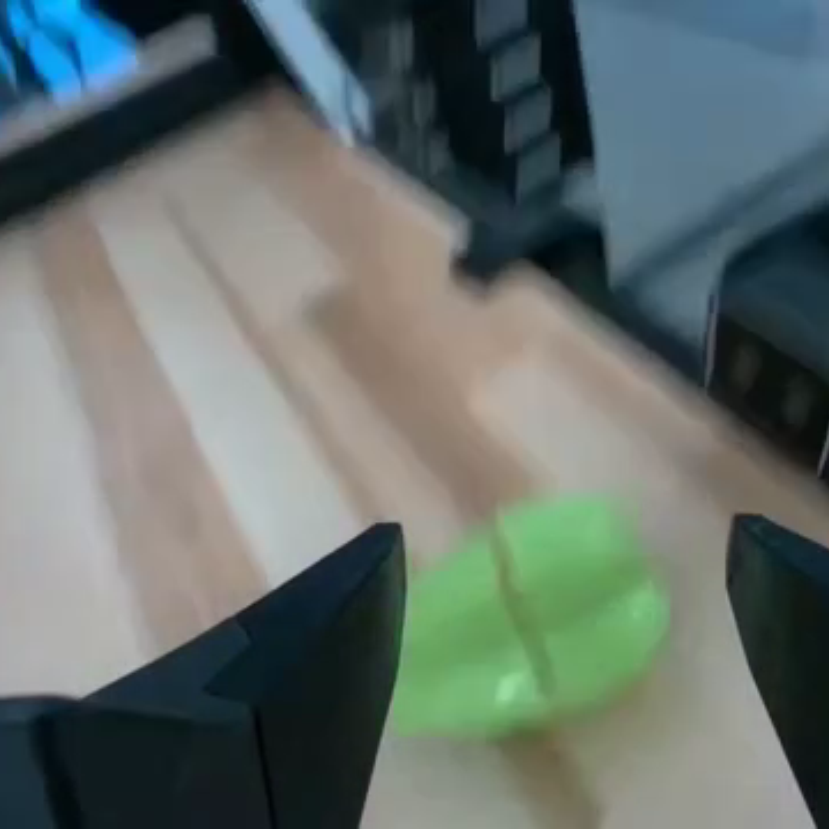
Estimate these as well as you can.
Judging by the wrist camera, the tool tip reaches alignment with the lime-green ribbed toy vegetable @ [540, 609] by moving down.
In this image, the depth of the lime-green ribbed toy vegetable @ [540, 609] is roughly 16.9 cm.
